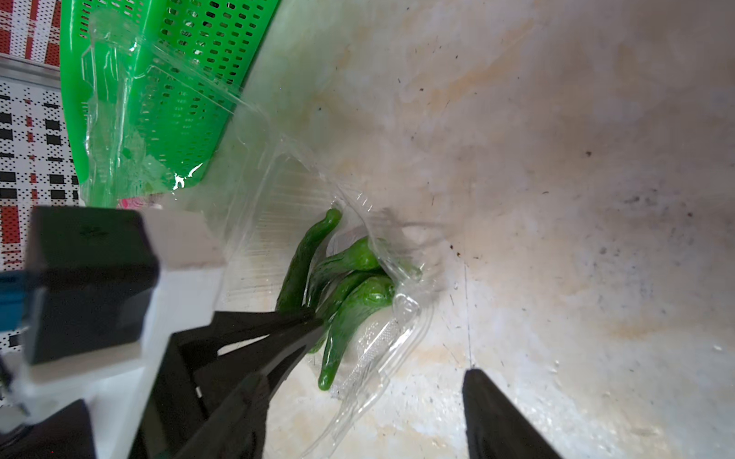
Input: Quick sanity check: the surface at (30, 55) more than 1000 mm out from the camera?
Output: No.
Input: Estimate depth: the surface at (210, 264). Use a full sentence.
Output: Measured from the camera, the surface at (210, 264) is 99 mm away.
Input: Which is nearest the camera out of the surface at (357, 175) and the surface at (609, 184)? Use a full sentence.
Output: Of the surface at (609, 184) and the surface at (357, 175), the one nearer the lens is the surface at (609, 184).
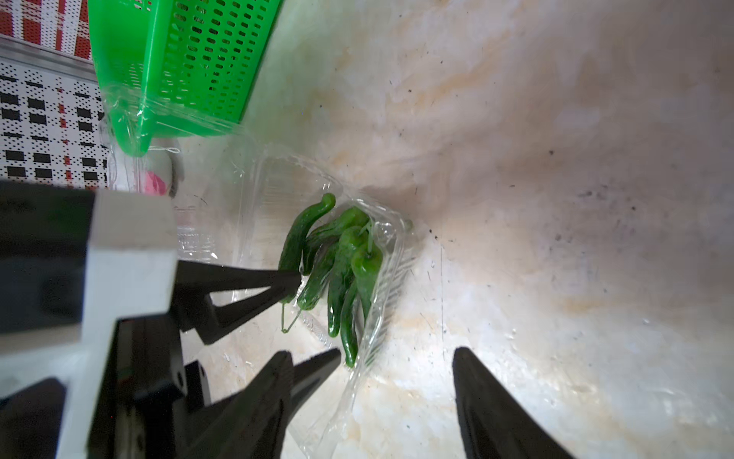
Input: Quick sanity check: the surface at (479, 106) more than 200 mm out from the camera?
Output: No.
Input: Estimate depth: the surface at (642, 182). Use a full sentence.
Output: Measured from the camera, the surface at (642, 182) is 114 mm away.
Input: Which is nearest the camera out of the surface at (424, 212) and the surface at (85, 318)? Use a full sentence.
Output: Of the surface at (85, 318) and the surface at (424, 212), the one nearer the lens is the surface at (85, 318).
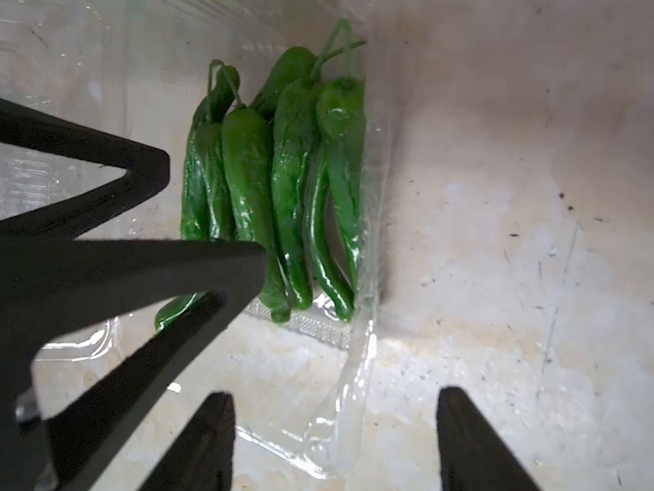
Input: Quick sanity check: the surface at (222, 405) more than 40 mm out from the camera?
Output: Yes.
Input: Estimate depth: the surface at (365, 337). Use a full sentence.
Output: Measured from the camera, the surface at (365, 337) is 213 mm away.
Input: Which is nearest the camera out of the surface at (324, 105) and the surface at (103, 284)? Use a full sentence.
Output: Of the surface at (103, 284) and the surface at (324, 105), the one nearer the lens is the surface at (103, 284).
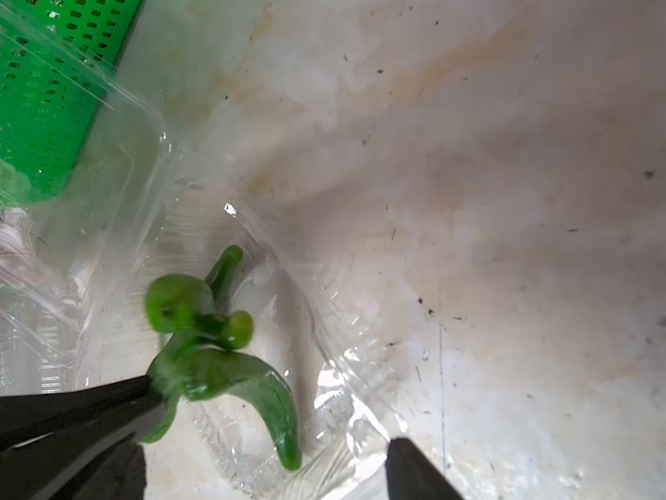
Input: Quick sanity check: the surface at (415, 464) more than 110 mm out from the camera?
Output: No.
Input: Estimate depth: the surface at (430, 214). Use a full sentence.
Output: Measured from the camera, the surface at (430, 214) is 162 mm away.
Input: Which is nearest the camera out of the surface at (238, 131) and the surface at (77, 488)? Use a full sentence.
Output: Of the surface at (77, 488) and the surface at (238, 131), the one nearer the lens is the surface at (77, 488).
